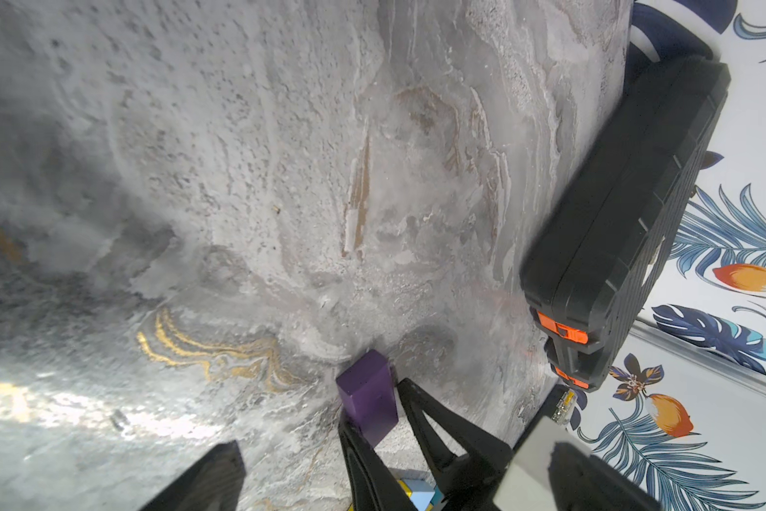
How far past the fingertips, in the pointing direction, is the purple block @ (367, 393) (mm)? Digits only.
75
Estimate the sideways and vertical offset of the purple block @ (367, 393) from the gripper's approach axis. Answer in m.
left 0.016, down 0.050
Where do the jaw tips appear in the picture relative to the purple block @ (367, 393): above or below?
below
